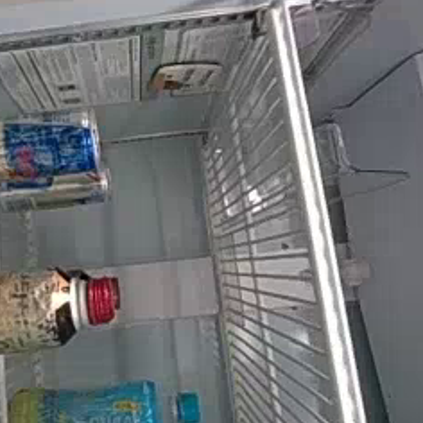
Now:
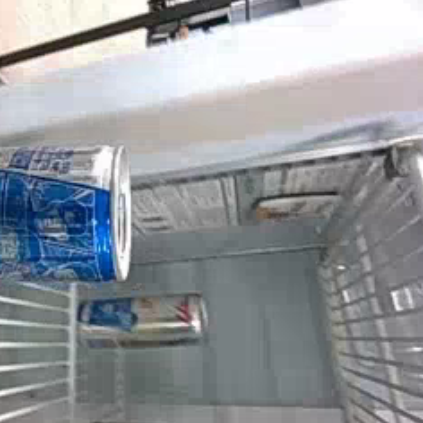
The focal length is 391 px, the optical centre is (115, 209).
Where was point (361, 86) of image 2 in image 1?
out of view
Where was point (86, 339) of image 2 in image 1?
[7, 202]
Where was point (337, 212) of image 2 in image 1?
[217, 87]
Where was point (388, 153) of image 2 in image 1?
[254, 16]
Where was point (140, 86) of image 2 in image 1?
out of view
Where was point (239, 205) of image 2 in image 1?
[142, 73]
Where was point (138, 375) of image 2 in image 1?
[50, 249]
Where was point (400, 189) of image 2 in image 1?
[261, 46]
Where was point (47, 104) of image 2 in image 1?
out of view
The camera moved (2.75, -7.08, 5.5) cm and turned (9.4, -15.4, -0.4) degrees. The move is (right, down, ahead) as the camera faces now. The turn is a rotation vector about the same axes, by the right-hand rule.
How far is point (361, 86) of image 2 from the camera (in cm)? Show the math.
Same point in image 1: out of view, so can't triangulate
Estimated depth ≈ 18.8 cm
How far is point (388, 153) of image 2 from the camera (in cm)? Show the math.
Same point in image 1: (254, 16)
Lens distortion: small
Without the rotation = (254, 16) rotated by (-9.4, 15.4, 0.4) degrees = (374, 71)
Parallax in y = 71 - 153 = -82 px
Pixels from centre = 71 - 209 = -138 px
Depth = (focal length * move down - pixels from centre * move ahead) / parallax = (391 * (-7.08) - (-138) * 5.5) / (-82) = (-2768.28 - (-759)) / (-82) = -2009.28 / (-82) = 24.5 cm
